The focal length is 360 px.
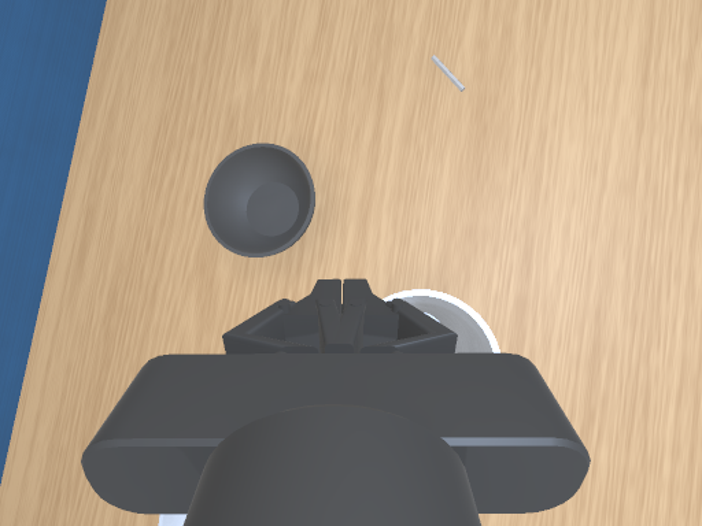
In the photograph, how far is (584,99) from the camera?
277 mm

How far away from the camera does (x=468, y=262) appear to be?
10.99 inches

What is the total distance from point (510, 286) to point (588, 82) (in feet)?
0.553

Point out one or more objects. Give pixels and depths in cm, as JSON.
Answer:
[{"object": "bowl", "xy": [259, 200], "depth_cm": 30.7}]

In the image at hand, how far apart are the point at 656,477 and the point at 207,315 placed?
0.351 meters

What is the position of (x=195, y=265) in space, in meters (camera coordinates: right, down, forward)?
(-0.136, 0.002, 0.315)

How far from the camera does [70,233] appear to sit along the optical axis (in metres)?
0.339

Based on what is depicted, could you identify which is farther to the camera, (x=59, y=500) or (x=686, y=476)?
(x=59, y=500)

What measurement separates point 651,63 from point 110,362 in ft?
1.644

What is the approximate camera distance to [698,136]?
26.2 cm

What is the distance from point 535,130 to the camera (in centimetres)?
28.1

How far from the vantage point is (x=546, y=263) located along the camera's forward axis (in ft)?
0.887

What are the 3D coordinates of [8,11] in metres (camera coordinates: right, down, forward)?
(-0.397, -0.292, 0.419)

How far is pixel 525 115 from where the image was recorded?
0.283 metres

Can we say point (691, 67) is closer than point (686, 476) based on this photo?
No

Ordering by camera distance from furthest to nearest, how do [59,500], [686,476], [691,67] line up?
1. [59,500]
2. [691,67]
3. [686,476]

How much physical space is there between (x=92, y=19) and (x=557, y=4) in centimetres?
60.0

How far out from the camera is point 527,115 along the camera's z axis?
283mm
